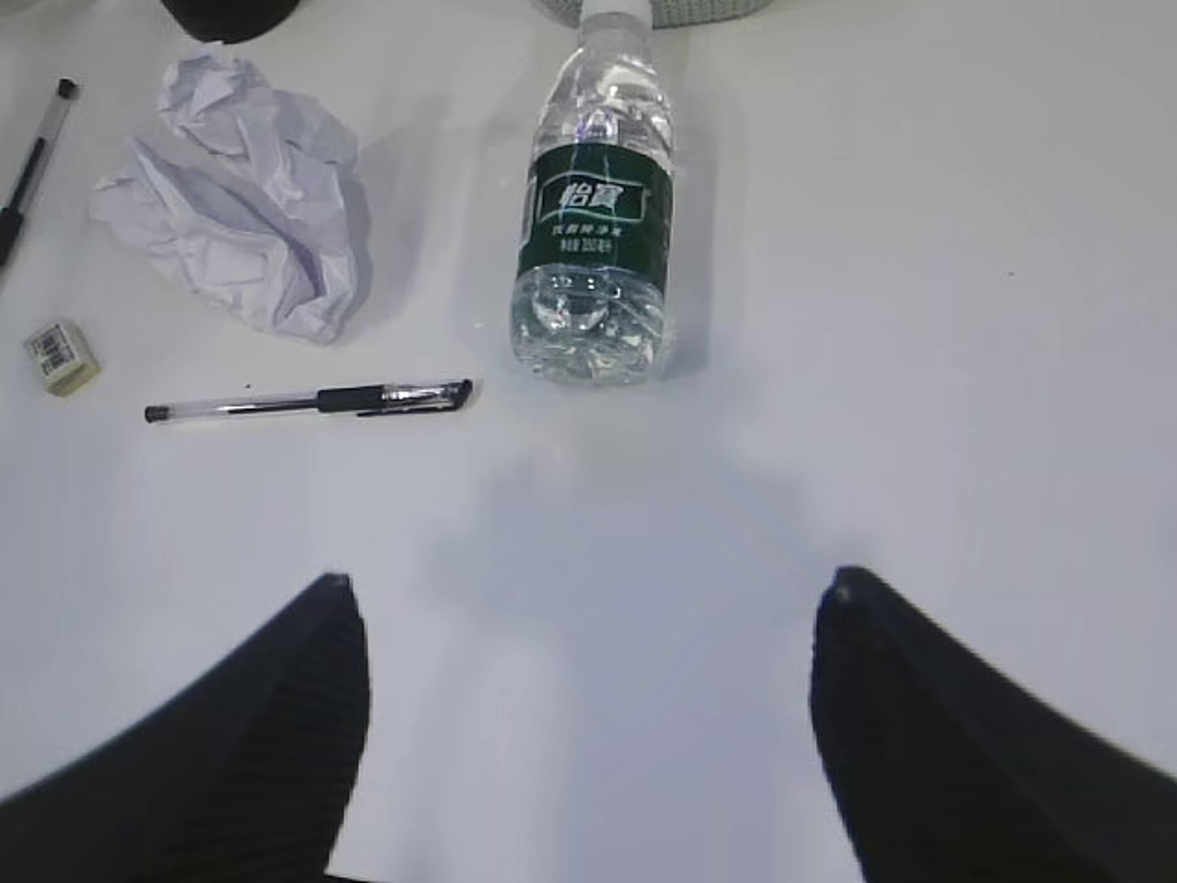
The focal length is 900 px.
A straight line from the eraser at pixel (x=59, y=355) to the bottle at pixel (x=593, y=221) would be 26.7 centimeters long.
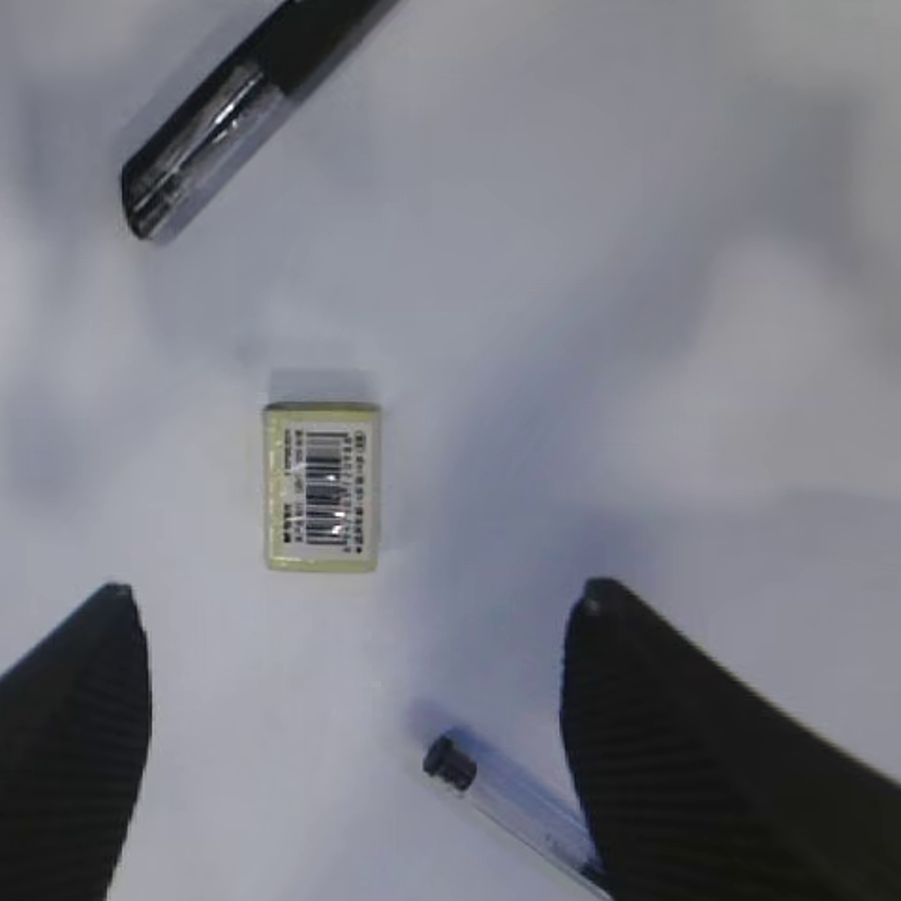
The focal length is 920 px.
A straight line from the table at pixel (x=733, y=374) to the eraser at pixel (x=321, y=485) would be 8.1 centimeters long.
